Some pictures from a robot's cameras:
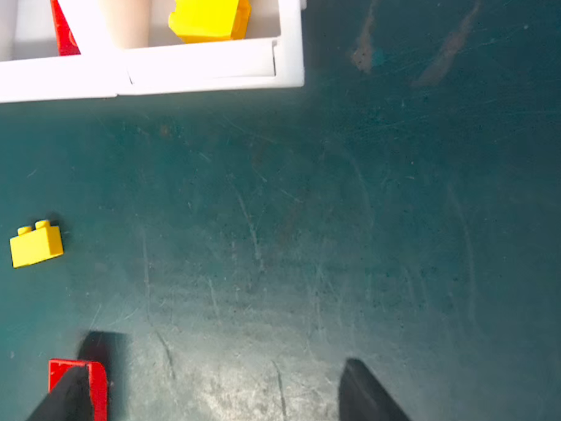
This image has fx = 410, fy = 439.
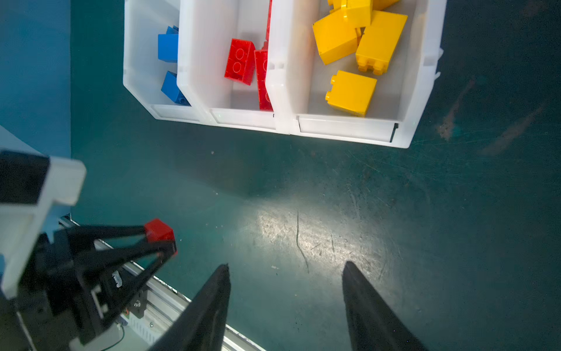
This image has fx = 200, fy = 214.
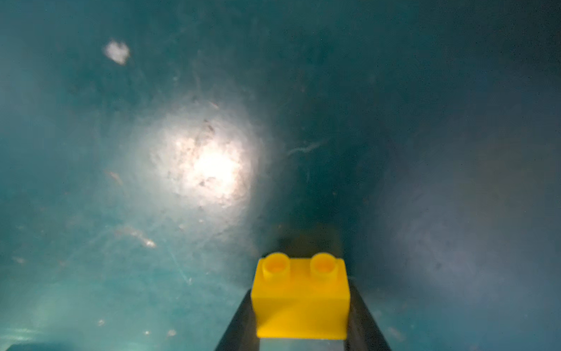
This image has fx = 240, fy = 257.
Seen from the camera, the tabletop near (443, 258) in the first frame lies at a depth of 25.1cm.
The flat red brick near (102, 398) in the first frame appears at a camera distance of 26.8cm.
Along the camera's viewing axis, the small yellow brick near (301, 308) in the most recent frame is 8.0cm out.
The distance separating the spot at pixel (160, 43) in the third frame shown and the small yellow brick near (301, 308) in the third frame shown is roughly 8.6cm.
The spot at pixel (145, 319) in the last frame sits 11.6cm from the camera.
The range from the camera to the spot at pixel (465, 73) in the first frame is 24.8cm.
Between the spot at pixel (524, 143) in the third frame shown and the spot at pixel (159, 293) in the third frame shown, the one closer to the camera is the spot at pixel (524, 143) in the third frame shown.
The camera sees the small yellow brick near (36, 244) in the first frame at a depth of 26.7cm.
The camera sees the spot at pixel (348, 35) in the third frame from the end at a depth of 25.5cm.
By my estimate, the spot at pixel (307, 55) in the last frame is 6.4cm from the camera.
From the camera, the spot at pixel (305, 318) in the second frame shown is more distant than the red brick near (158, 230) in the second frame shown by 5.2cm.
